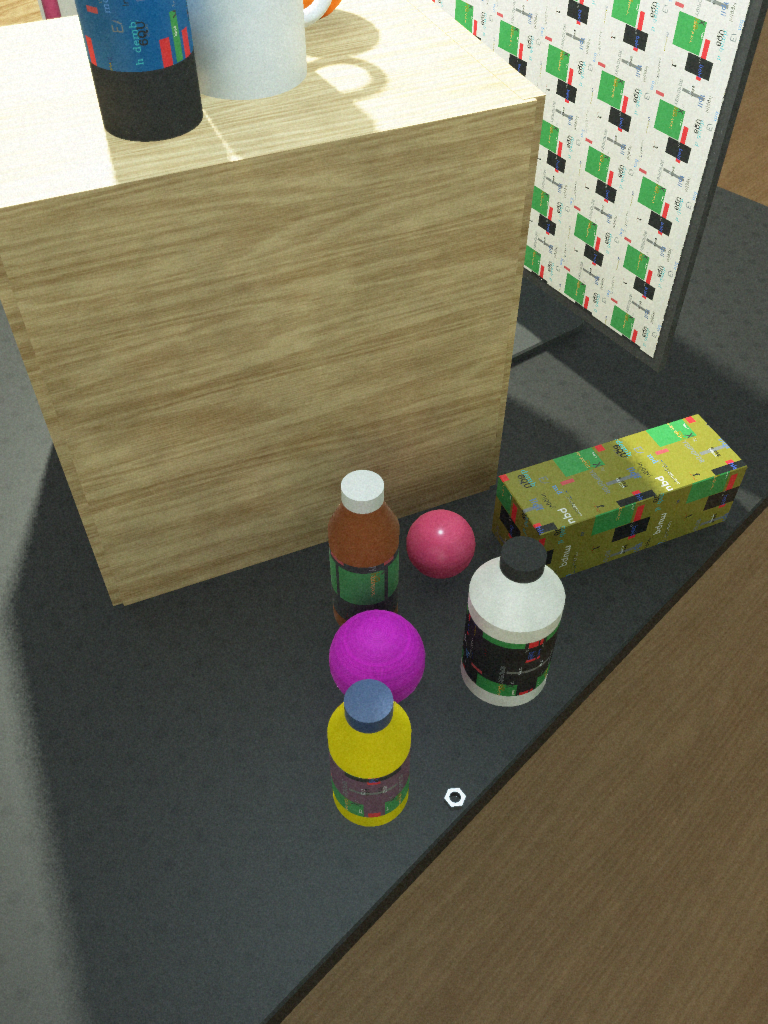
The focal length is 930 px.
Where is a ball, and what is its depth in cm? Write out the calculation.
Pixel: (378, 652)
Edges: (330, 647), (424, 661)
Size in the image = √((424 − 330)² + (661 − 647)²) = 95 px
Real size ≈ 6.8 cm
Depth = focal length × real size / size in the image = 930 × 6.8 / 95 = 66.6 cm
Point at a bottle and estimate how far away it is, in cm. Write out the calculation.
Pixel: (363, 548)
Edges: (329, 548), (398, 548)
Size in the image = 398 − 329 = 69 px
Real size ≈ 5.0 cm
Depth = focal length × real size / size in the image = 930 × 5.0 / 69 = 67.4 cm
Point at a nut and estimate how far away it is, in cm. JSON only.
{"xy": [454, 793], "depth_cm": 64.6}
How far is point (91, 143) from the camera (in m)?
0.542
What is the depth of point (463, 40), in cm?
63.9
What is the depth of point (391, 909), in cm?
135.6
